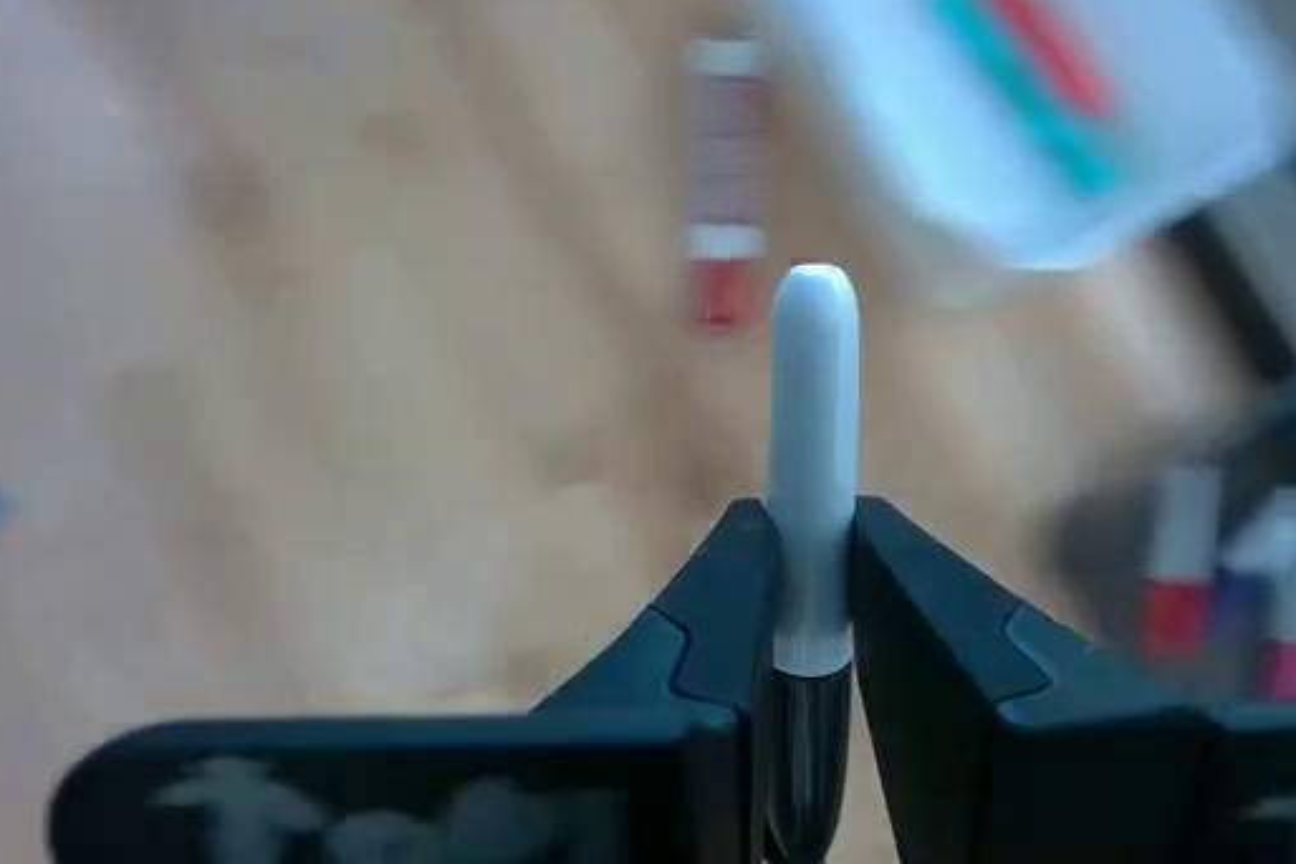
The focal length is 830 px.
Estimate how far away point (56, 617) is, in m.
0.267
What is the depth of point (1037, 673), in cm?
6.3
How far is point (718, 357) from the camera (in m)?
0.325
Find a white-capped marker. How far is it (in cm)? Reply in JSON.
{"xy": [1181, 564], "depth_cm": 33.9}
